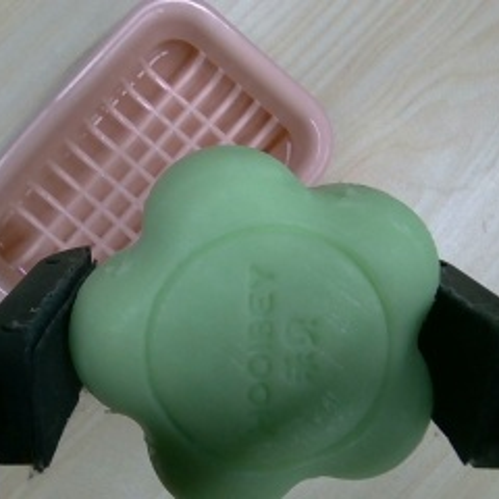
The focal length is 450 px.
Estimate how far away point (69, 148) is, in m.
0.17
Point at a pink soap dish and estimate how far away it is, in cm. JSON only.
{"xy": [138, 156], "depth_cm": 17.5}
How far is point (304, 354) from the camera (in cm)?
7.2
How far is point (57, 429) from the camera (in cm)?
7.6
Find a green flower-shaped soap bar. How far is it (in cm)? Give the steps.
Position in the image: (254, 333)
Opposite edges: (71, 322), (423, 322)
Apparent size = 423 - 71 = 352 px
Physical size: about 6.0 cm
Distance = focal length * physical size / apparent size = 450 * 6.0 / 352 = 7.7 cm
